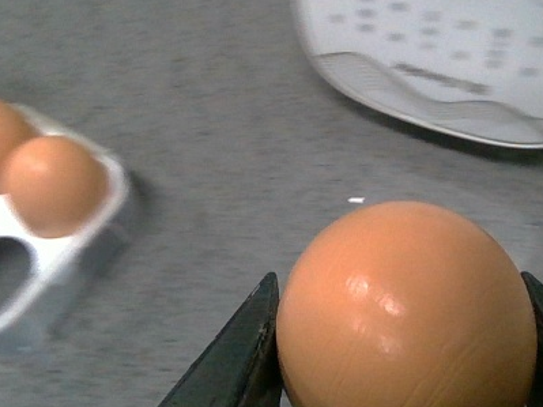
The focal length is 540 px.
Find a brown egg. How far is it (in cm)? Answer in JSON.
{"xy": [408, 331], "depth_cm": 7.3}
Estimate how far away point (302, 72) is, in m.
0.338
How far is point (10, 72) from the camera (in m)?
0.354
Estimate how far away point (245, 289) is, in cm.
25.1
